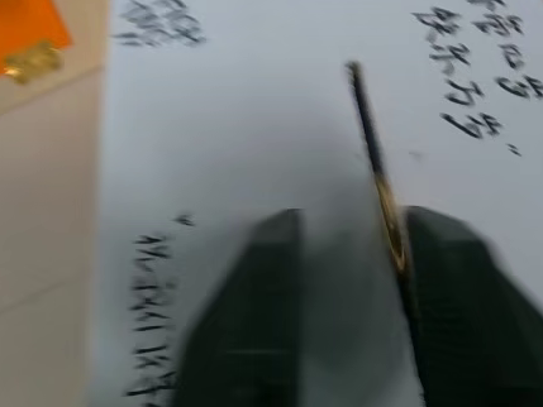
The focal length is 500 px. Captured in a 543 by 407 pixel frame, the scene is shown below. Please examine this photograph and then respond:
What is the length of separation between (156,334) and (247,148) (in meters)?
0.04

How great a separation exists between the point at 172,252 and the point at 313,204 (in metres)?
0.03

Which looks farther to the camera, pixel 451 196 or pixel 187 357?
pixel 451 196

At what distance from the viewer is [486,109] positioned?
0.385 feet

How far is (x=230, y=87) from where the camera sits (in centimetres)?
11.6

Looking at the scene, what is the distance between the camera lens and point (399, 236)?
0.10 m

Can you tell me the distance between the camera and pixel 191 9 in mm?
124

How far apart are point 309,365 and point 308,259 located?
2.0cm

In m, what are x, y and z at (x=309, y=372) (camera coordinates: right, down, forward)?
(0.007, 0.031, 0.091)

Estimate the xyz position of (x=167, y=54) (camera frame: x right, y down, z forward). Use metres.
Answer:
(-0.024, -0.035, 0.120)

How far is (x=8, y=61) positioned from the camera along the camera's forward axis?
0.871ft

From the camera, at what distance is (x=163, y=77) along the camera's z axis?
11.7 cm

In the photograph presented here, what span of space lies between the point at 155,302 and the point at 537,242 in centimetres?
8.0

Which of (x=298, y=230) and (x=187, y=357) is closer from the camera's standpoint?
(x=187, y=357)

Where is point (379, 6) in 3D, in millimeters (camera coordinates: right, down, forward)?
(28, -51, 127)

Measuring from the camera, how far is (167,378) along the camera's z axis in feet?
0.30

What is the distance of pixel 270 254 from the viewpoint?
91mm

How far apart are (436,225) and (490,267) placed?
0.052ft

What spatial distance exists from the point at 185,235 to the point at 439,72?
0.239 feet

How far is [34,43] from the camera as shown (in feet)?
0.87
